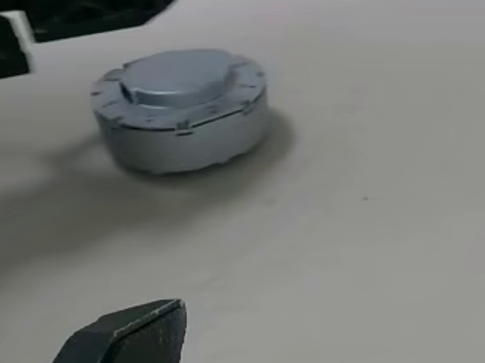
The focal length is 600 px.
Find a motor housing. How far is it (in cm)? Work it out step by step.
Position in the image: (183, 109)
Edge pixels: (97, 123), (267, 99)
Apparent size = √((267 − 97)² + (123 − 99)²) = 172 px
True size ≈ 8.5 cm
Distance = focal length × true size / apparent size = 600 × 8.5 / 172 = 29.7 cm
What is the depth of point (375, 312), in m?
0.223
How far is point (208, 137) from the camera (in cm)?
28.8
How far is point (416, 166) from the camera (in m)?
0.296
